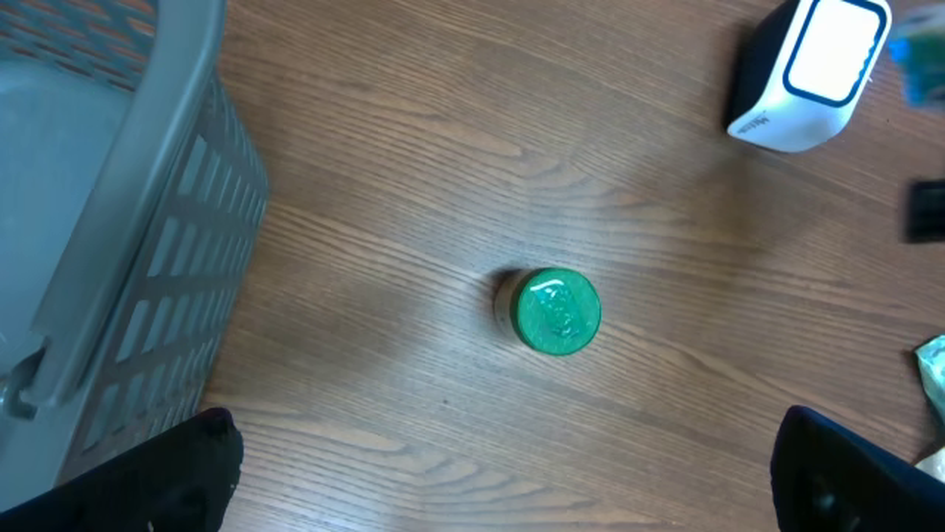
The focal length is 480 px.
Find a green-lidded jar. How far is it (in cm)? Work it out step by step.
Pixel: (550, 312)
Endpoints: (548, 269), (548, 353)
Span in pixels = 353 - 269 = 84 px
Physical span: about 6.2 cm
Distance from the camera = focal length * physical span / span in pixels = 480 * 6.2 / 84 = 35.4 cm
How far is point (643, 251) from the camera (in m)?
0.457
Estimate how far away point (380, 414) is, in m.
0.414
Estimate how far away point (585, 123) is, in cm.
45.2
